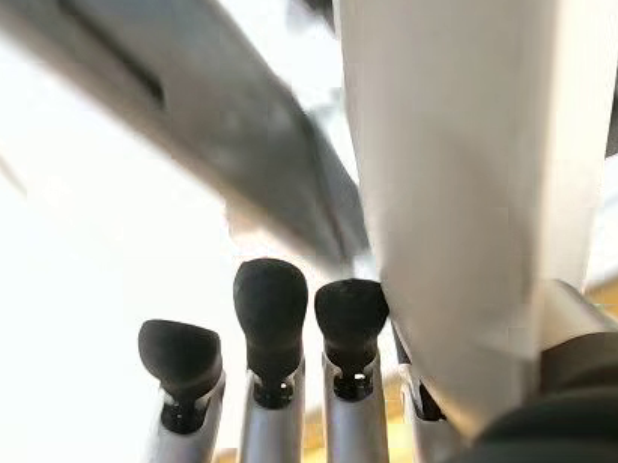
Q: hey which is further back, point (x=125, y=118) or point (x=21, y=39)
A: point (x=125, y=118)
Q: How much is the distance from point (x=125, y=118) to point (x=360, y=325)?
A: 11.4 cm
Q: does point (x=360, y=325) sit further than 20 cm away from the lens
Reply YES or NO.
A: NO
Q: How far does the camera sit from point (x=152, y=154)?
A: 17.3 cm
